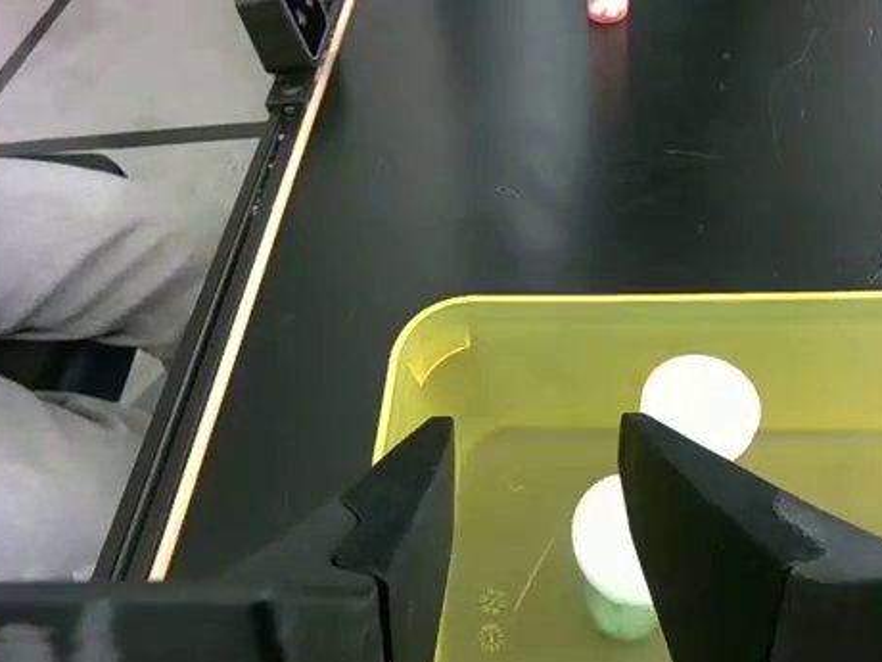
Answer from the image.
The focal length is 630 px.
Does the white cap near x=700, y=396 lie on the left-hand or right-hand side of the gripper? right
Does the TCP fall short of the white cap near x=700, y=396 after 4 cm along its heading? no
